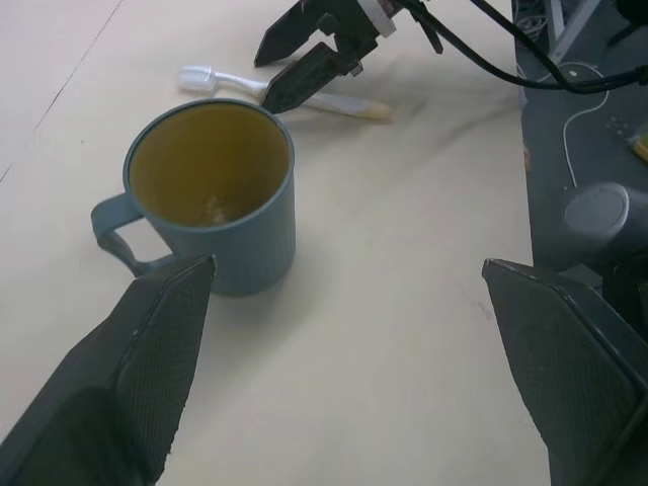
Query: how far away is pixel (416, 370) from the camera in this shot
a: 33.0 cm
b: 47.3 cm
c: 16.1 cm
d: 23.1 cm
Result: d
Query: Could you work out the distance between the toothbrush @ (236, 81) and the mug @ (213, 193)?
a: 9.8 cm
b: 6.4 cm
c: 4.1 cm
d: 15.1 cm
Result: d
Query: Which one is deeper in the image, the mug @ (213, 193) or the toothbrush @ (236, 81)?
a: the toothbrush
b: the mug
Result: a
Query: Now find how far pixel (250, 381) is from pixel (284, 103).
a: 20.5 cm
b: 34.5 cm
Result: a
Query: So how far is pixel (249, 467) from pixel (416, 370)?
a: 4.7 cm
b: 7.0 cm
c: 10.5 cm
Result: c
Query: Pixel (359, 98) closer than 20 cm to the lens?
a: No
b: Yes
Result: a
